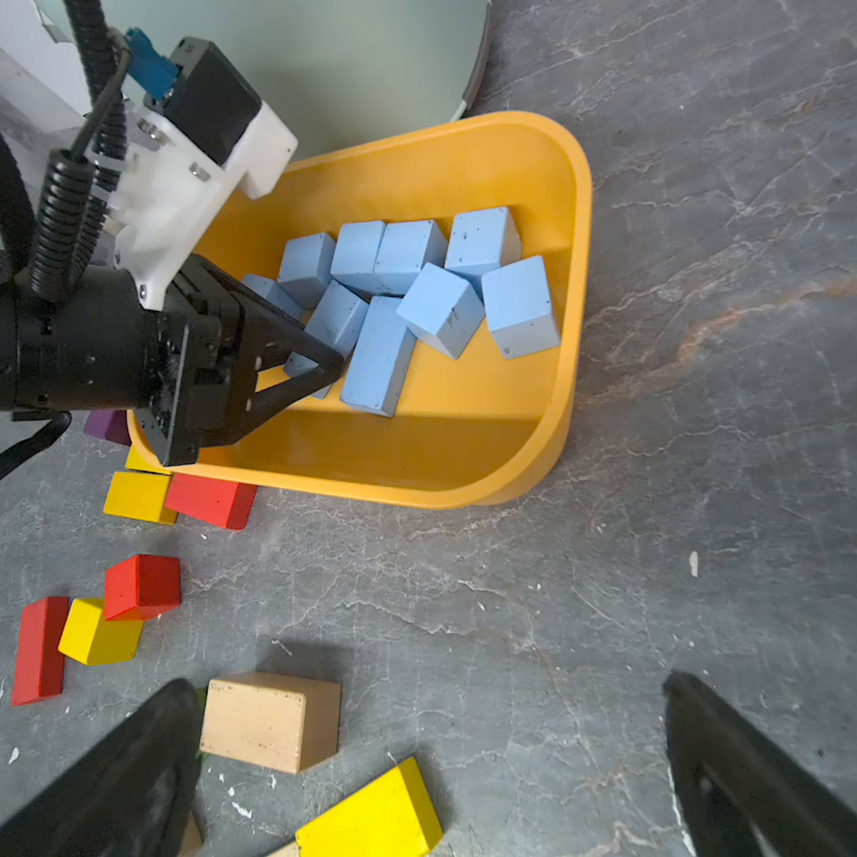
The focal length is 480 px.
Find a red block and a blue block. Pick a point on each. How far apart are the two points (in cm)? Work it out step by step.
Red block: pixel (38, 683), depth ≈ 31.2 cm
Blue block: pixel (442, 308), depth ≈ 23.5 cm
Difference across the image ≈ 33.5 cm
Depth difference = 31.2 - 23.5 = 7.7 cm
Distance = √(difference across the image² + depth difference²) = √(33.5² + 7.7²) = 34.4 cm
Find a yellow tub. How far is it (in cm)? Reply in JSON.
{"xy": [470, 441], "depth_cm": 24.1}
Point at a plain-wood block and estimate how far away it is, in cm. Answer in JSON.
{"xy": [271, 724], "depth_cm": 21.6}
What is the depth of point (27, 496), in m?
0.40
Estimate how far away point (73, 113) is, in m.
0.36
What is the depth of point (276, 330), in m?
0.22
